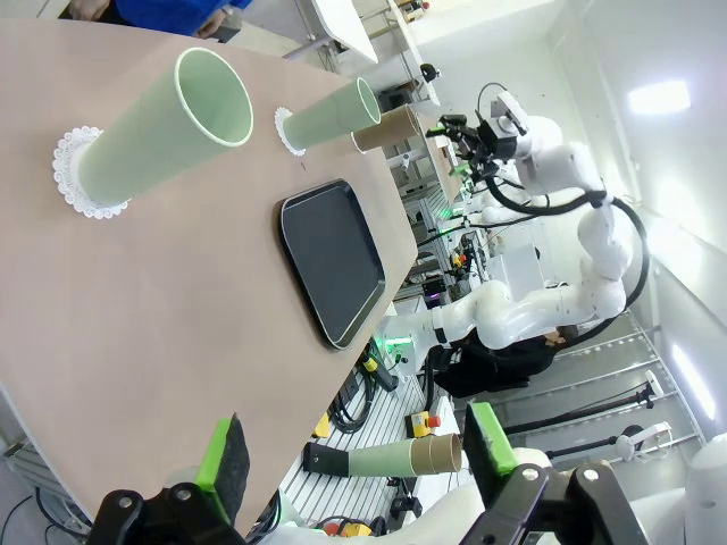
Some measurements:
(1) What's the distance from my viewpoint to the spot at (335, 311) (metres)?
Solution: 0.718 m
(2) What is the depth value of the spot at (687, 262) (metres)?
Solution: 2.827 m
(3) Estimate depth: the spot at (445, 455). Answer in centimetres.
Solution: 76.4 cm
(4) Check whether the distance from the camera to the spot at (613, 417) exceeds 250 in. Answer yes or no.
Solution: no
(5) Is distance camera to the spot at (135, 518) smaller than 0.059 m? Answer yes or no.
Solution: no
